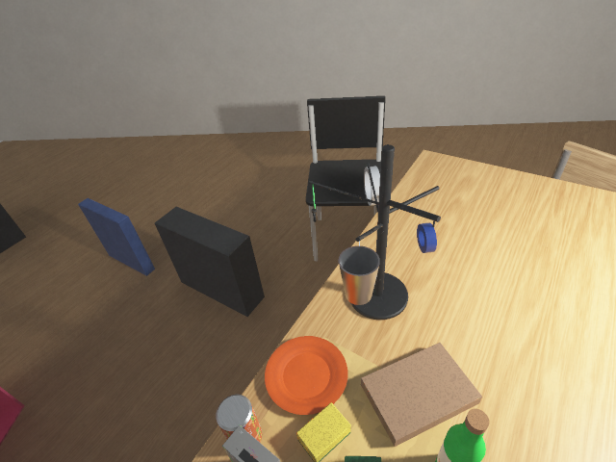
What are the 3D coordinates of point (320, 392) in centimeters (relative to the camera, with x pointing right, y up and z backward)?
(2.8, -34.7, -83.5)

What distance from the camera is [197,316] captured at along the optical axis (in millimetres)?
2141

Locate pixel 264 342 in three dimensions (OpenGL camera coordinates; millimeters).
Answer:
(-224, -569, -1986)

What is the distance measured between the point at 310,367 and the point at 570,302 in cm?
65.9

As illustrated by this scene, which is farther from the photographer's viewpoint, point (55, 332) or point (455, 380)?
point (55, 332)

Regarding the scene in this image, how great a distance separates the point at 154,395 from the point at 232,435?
140.1 cm

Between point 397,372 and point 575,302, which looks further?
point 575,302

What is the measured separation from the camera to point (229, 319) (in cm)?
211.0

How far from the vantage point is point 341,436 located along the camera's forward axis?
2.440ft

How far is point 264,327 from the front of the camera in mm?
2051

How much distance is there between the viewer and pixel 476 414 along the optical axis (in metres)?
0.561

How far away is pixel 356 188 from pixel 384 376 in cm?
142.1

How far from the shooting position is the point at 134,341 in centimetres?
205.3

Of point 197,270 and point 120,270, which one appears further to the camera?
point 120,270

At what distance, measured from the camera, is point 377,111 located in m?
2.108

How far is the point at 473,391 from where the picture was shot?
78.2 cm

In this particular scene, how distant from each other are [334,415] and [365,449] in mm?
84

